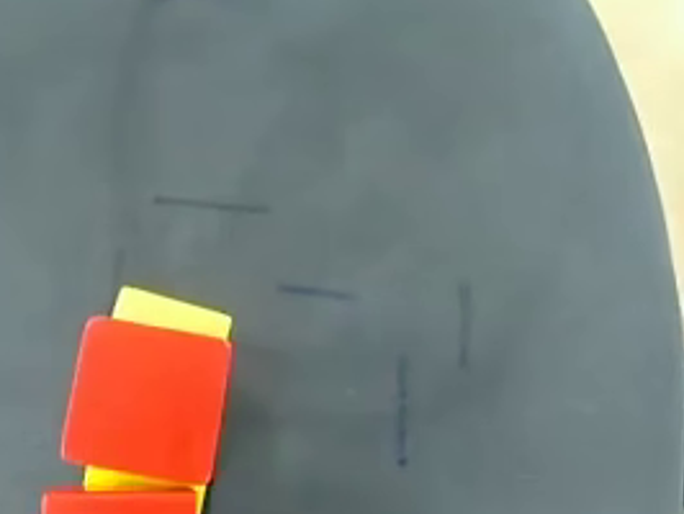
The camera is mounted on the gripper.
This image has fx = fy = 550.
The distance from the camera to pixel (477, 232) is 28 centimeters.
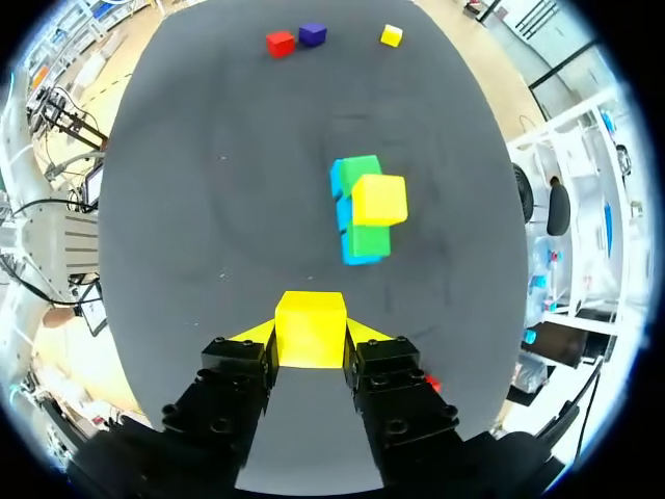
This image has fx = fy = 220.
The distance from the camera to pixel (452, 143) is 24 centimeters.
